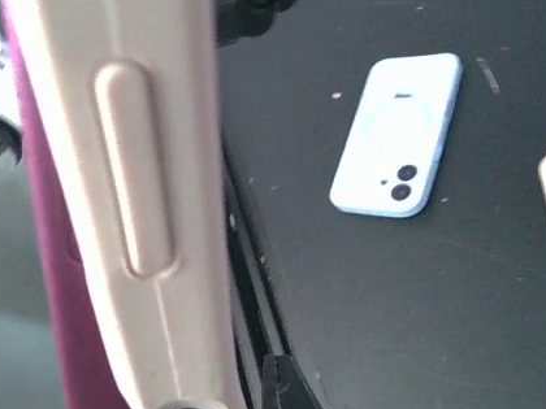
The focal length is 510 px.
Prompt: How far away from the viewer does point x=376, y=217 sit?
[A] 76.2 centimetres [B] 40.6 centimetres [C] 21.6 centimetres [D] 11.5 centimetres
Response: B

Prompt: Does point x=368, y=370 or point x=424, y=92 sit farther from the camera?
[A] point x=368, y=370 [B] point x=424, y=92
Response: B

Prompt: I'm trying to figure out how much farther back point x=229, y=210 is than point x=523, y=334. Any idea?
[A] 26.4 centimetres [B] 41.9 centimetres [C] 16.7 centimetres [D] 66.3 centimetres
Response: C

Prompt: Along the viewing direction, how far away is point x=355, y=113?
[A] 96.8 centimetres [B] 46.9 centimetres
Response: B

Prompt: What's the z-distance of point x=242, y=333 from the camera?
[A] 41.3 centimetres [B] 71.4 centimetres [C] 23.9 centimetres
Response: A

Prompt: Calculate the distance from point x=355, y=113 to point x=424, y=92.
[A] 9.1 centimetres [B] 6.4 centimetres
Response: B

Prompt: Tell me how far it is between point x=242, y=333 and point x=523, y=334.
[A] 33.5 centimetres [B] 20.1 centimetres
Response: B

